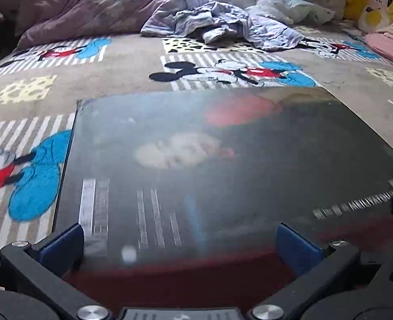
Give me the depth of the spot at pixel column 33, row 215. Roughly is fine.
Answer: Around 299 mm.
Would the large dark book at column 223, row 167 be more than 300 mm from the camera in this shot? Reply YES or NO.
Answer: NO
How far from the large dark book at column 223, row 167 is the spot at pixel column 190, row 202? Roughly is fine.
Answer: Best guess: 40 mm.
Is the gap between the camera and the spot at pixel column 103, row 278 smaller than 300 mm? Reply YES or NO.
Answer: YES
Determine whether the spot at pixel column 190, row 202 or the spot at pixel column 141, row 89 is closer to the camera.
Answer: Should be the spot at pixel column 190, row 202.
